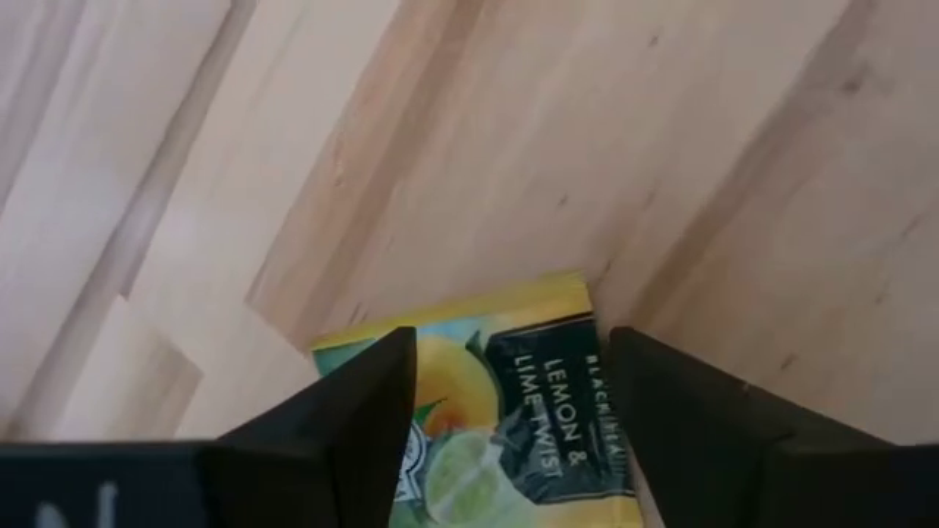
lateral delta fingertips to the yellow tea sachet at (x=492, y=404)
Left: 0.6 centimeters
